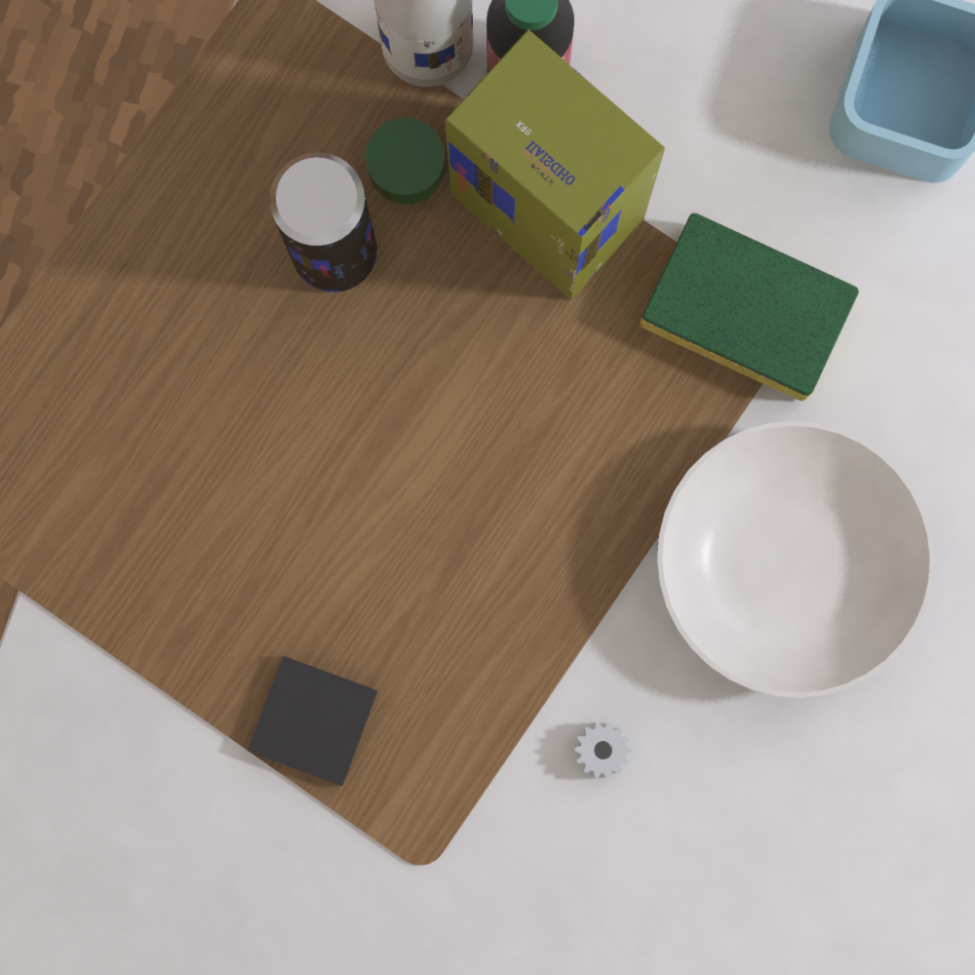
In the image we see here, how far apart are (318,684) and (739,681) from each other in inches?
9.88

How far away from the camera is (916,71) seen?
1301 millimetres

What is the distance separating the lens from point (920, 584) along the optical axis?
1236 mm

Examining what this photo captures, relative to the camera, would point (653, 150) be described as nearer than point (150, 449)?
Yes

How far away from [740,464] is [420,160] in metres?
0.27

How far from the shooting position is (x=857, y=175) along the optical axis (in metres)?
1.30

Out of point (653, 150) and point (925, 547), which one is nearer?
point (653, 150)

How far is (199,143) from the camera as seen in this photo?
129.7cm

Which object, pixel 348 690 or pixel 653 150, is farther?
pixel 348 690

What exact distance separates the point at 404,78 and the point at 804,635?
0.42m

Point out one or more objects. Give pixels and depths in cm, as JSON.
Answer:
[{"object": "tile", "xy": [312, 721], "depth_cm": 124.7}, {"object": "sponge", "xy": [749, 307], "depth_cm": 125.6}]

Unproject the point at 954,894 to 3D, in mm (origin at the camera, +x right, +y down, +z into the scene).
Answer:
(279, 243, 1246)

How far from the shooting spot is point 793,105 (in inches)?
51.25

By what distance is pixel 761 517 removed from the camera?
4.161 feet

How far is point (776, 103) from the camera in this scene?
1302 mm

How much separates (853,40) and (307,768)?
56.4 centimetres

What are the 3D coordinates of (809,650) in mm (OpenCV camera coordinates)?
(194, 98, 1253)

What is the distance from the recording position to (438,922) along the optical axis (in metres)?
1.25
